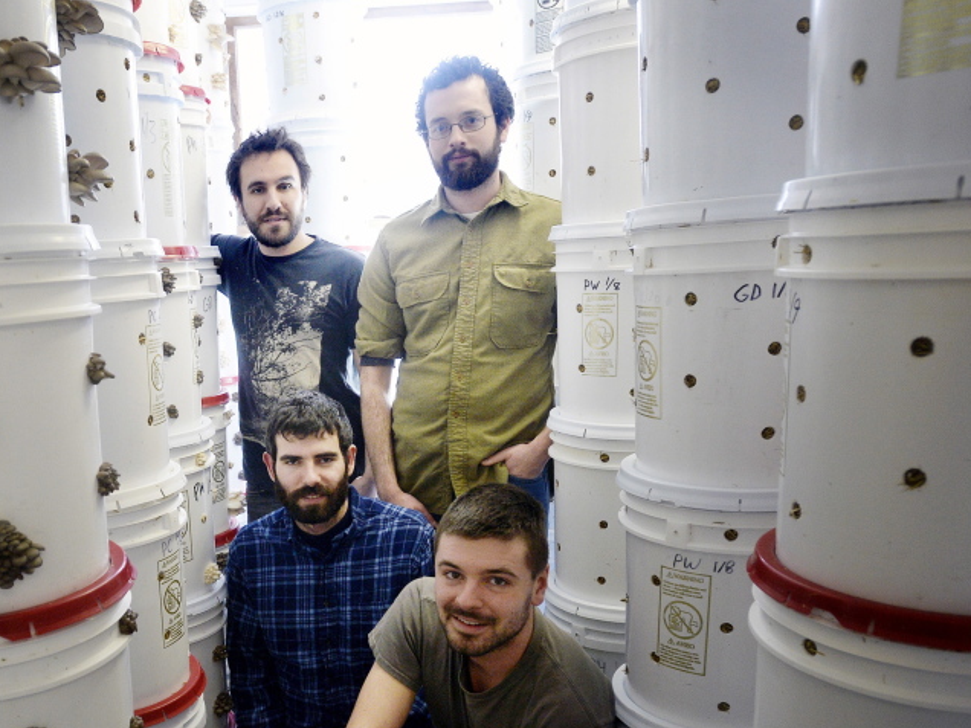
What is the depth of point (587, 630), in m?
2.443
